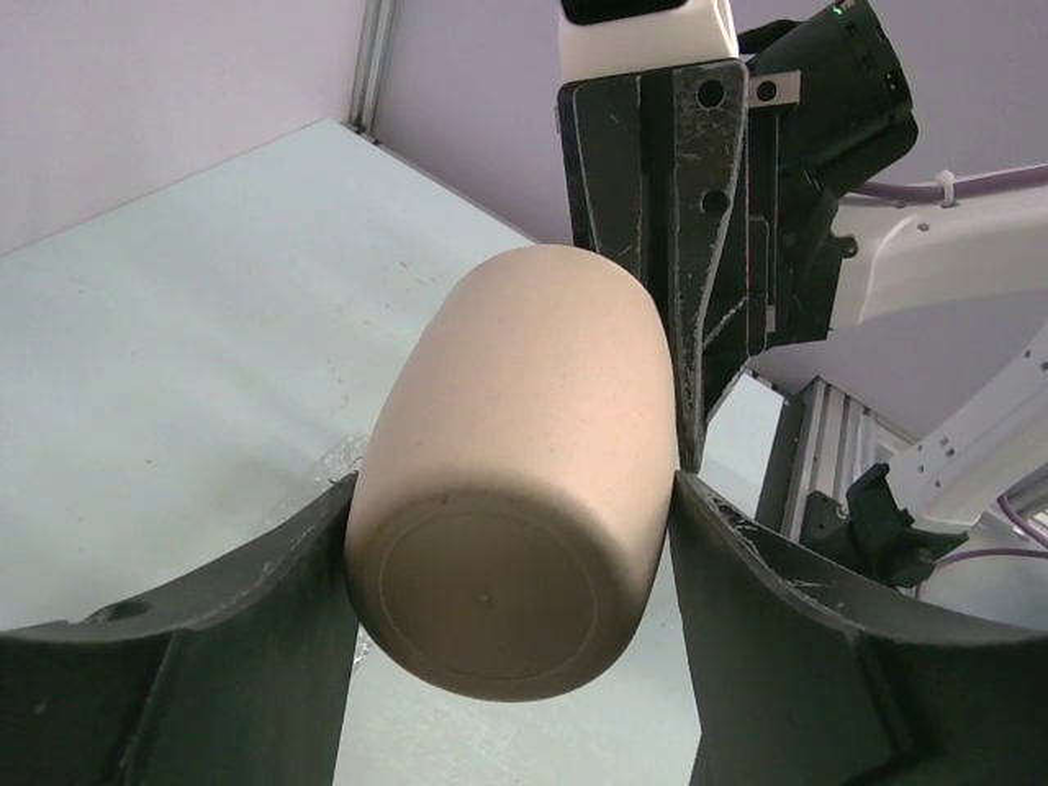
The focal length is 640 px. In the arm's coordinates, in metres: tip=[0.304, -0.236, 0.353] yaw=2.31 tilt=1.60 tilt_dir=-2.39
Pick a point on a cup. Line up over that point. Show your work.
Cup: pixel (524, 393)
Going straight down, the gripper lands at: (521, 474)
Error right in the image: about -0.011 m
Error up in the image: about -0.008 m (as if seen from straight overhead; perspective puts the point's pixel above the landing spot)
Image right, in the arm's axes = (cos(yaw), sin(yaw)) = (cos(2.31), sin(2.31)) = (-0.674, 0.739)
Image up, in the arm's axes = (-sin(yaw), cos(yaw)) = (-0.739, -0.674)
Move = error right * image right + error up * image up = -0.011 * (-0.674, 0.739) + (-0.008) * (-0.739, -0.674) = (0.013, -0.003) m
Target = tip + move = (0.304, -0.236) + (0.013, -0.003) = (0.317, -0.239) m
Distance to move = sqrt(0.013^2 + (-0.003)^2) = 0.013 m
Already lined up (within 0.02 m)? 0.013 < 0.02, so yes
